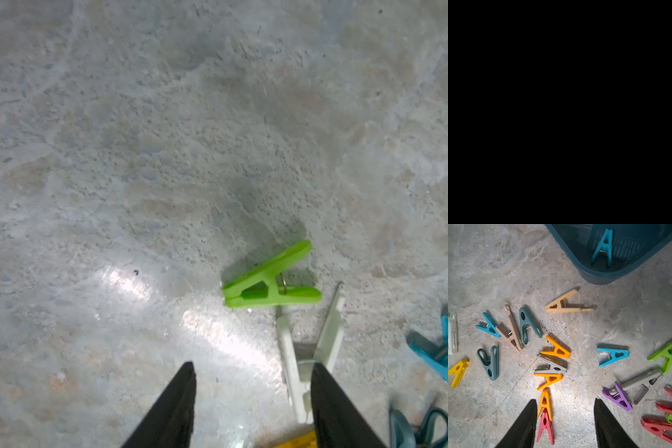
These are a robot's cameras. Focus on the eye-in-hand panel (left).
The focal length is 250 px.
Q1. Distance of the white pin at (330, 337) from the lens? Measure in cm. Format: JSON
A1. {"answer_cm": 12.6}

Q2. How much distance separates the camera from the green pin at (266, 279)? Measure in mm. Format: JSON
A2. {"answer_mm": 118}

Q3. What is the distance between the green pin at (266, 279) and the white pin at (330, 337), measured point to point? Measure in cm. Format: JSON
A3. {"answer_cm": 4.8}

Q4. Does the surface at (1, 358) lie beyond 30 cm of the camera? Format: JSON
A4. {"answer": false}

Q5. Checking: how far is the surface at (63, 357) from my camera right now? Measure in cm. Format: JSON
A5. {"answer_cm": 13.5}

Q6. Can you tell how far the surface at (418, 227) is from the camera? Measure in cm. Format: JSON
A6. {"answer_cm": 12.2}

